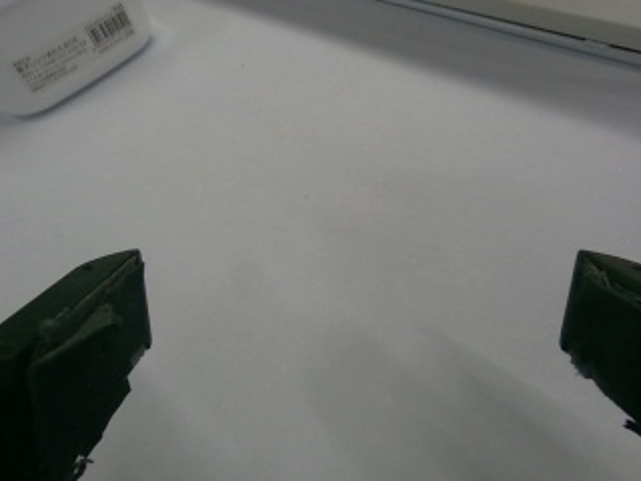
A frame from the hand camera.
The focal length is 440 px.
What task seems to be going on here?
None clear; the gripper is open and empty
How far away from the viewer does the spot at (33, 45) sit? (Unit: millimetres) Leave out the unit.
214
So how far away from us is the point at (245, 239) in this picture? (Unit: millimetres) Leave out the unit.
171
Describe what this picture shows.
Two dark, worn gripper fingers are spread apart over a mostly bare white surface, with part of a white object bearing a barcode label at the top left and a pale edge at the top right.
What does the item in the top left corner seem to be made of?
White plastic
I need to know: is the point at (449, 271) nearer the camera than the point at (589, 341) is?
No
The point at (53, 445) and the point at (529, 133): which of them is farther from the lens?
point at (529, 133)
